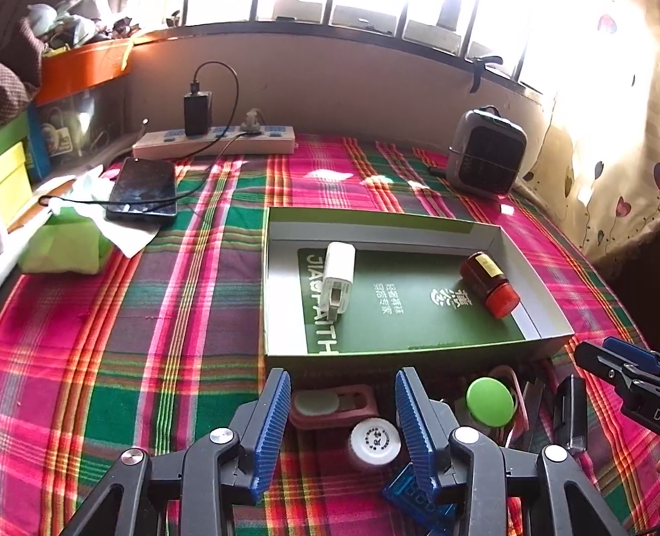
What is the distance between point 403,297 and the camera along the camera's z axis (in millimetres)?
243

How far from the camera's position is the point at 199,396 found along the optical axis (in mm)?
159

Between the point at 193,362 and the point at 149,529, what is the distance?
0.14 m

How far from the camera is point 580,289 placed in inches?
12.12

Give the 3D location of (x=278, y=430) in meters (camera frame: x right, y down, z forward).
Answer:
(-0.017, 0.053, 0.090)

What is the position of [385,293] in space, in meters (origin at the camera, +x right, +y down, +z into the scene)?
(0.044, 0.020, 0.243)

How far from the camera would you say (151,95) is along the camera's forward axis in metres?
0.48

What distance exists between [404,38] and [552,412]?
0.65 meters

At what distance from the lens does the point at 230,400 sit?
0.16 metres

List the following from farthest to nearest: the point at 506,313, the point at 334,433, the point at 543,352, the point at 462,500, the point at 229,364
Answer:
the point at 506,313, the point at 543,352, the point at 229,364, the point at 334,433, the point at 462,500

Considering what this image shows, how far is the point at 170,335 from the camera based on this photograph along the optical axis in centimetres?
18.6

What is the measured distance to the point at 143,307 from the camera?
20.0cm

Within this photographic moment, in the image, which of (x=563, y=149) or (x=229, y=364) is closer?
(x=229, y=364)

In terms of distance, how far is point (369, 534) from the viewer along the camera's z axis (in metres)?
0.11

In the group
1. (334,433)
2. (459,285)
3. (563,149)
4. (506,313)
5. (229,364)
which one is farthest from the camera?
(563,149)

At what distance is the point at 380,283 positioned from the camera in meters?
0.25

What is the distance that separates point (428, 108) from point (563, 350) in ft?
1.70

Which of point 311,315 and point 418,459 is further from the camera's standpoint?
point 311,315

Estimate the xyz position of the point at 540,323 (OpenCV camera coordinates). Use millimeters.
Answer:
(193, 47, 233)

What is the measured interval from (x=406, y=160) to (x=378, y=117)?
0.405 feet

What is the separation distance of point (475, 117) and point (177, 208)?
16.28 inches

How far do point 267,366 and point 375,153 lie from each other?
0.46m
